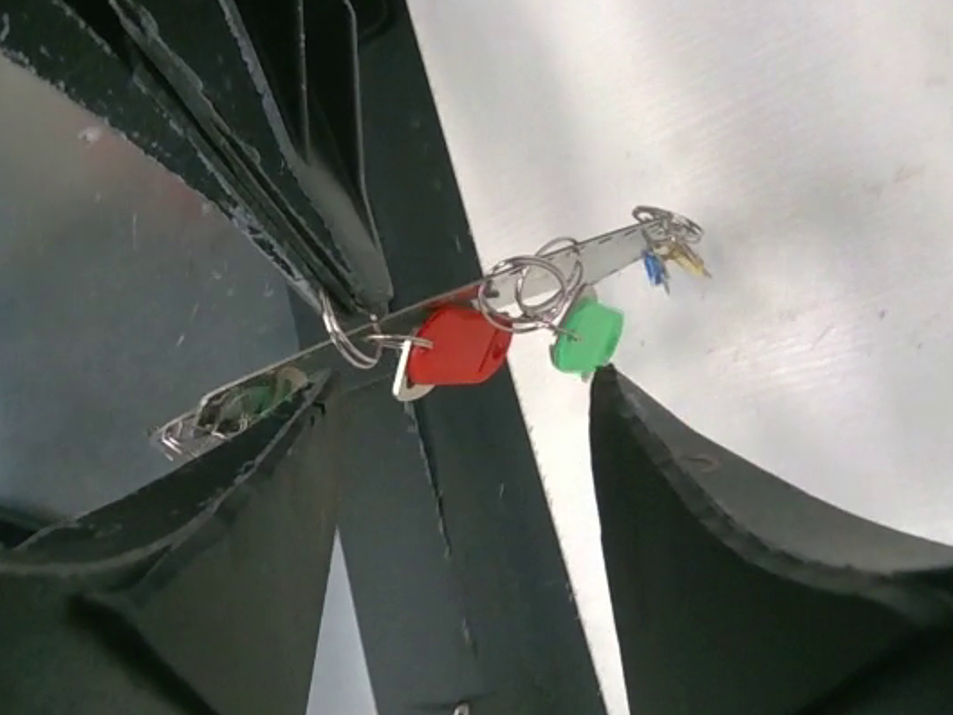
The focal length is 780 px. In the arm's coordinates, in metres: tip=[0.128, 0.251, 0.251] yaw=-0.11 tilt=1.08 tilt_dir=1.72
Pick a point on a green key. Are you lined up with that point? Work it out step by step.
Green key: at (585, 336)
Going straight down, the gripper lands at: (703, 392)
Gap right in the picture ≈ -0.002 m
Gap up in the picture ≈ 0.015 m
Picture right, in the arm's axes = (cos(yaw), sin(yaw)) = (cos(-0.11), sin(-0.11)) = (0.994, -0.110)
Picture up, in the arm's axes = (-sin(yaw), cos(yaw)) = (0.110, 0.994)
Move = gap right * picture right + gap up * picture up = -0.002 * (0.994, -0.110) + 0.015 * (0.110, 0.994) = (0.000, 0.015) m
Target = tip + move = (0.128, 0.251) + (0.000, 0.015) = (0.128, 0.266) m
Length of the move = sqrt(0.000^2 + 0.015^2) = 0.015 m
Lined up (within 0.02 m)? 0.015 < 0.02, so yes
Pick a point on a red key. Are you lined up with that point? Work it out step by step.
Red key: at (455, 343)
Going straight down, the gripper lands at: (703, 392)
Gap right in the picture ≈ -0.024 m
Gap up in the picture ≈ 0.011 m
Picture right, in the arm's axes = (cos(yaw), sin(yaw)) = (cos(-0.11), sin(-0.11)) = (0.994, -0.110)
Picture up, in the arm's axes = (-sin(yaw), cos(yaw)) = (0.110, 0.994)
Move = gap right * picture right + gap up * picture up = -0.024 * (0.994, -0.110) + 0.011 * (0.110, 0.994) = (-0.023, 0.014) m
Target = tip + move = (0.128, 0.251) + (-0.023, 0.014) = (0.105, 0.265) m
Length of the move = sqrt((-0.023)^2 + 0.014^2) = 0.027 m
Lined up (within 0.02 m)? 0.027 >= 0.02, so no
